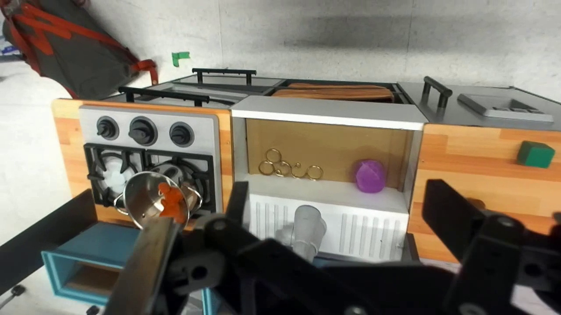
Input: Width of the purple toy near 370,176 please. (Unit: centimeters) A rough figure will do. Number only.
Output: 6
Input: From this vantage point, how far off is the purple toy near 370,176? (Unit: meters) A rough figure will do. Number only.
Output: 0.62
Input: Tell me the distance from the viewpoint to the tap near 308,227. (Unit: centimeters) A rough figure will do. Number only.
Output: 56
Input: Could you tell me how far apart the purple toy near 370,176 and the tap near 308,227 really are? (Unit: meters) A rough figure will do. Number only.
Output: 0.16
